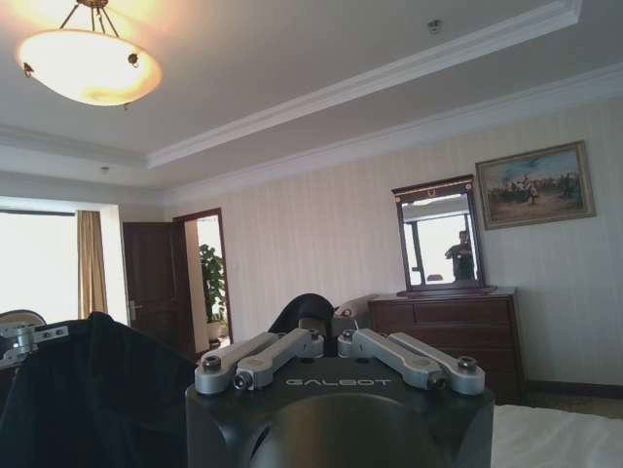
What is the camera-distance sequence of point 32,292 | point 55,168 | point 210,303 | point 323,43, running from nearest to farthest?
1. point 323,43
2. point 55,168
3. point 32,292
4. point 210,303

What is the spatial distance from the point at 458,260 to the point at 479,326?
678 millimetres

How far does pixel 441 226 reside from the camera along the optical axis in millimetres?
3447

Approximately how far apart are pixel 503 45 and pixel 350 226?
2.073 meters

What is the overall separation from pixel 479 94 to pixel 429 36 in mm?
927

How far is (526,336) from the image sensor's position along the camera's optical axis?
3.118 metres

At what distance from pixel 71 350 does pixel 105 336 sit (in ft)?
0.099

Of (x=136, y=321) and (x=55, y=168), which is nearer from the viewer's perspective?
(x=55, y=168)

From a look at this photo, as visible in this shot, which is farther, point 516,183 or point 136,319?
point 136,319

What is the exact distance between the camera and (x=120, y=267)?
184.32 inches

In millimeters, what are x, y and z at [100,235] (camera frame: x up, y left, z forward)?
(24, 2671, 4914)

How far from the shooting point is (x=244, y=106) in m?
3.085

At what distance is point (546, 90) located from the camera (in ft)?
9.902

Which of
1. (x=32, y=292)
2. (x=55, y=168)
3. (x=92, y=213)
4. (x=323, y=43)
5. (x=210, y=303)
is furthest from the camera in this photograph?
(x=210, y=303)

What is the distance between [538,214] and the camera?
120.84 inches

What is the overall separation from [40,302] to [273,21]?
4313 mm

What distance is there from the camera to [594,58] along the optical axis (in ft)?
8.696

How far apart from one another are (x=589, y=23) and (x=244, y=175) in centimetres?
346.7

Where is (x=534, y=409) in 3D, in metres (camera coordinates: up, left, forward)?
(-0.669, -0.883, 1.465)

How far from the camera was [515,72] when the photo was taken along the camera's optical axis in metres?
2.722

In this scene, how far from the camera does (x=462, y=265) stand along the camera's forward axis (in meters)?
3.357

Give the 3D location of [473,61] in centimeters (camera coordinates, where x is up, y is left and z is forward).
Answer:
(114.4, -108.6, 246.9)

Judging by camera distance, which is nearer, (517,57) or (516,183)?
(517,57)
